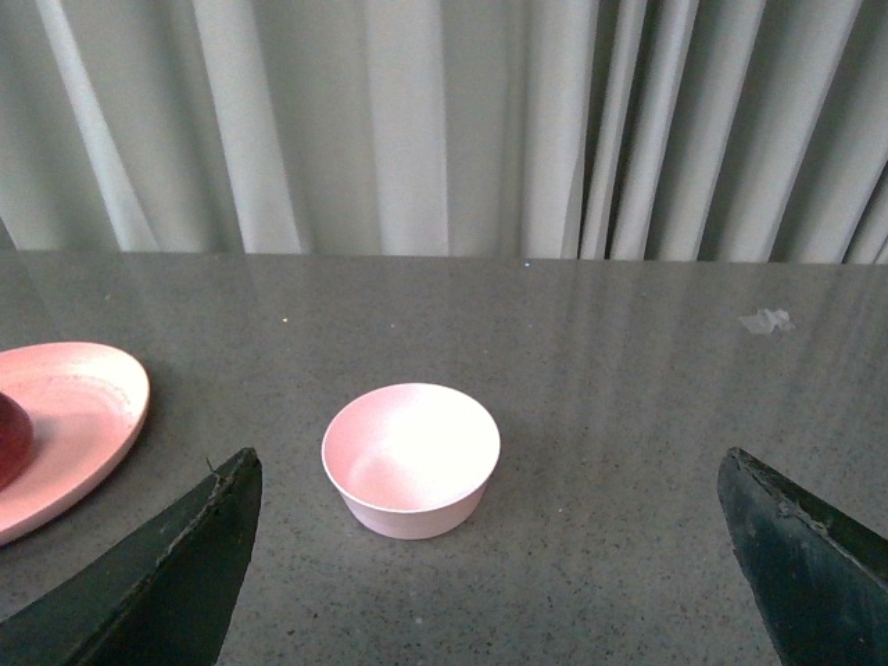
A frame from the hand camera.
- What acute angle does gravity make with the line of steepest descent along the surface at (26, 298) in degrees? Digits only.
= 90
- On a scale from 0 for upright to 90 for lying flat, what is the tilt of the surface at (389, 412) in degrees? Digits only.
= 23
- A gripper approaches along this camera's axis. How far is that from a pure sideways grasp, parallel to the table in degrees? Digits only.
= 33
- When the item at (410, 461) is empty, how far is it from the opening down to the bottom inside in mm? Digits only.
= 40
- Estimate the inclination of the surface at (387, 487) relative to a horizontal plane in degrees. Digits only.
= 3
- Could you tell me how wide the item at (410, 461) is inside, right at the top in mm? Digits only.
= 114
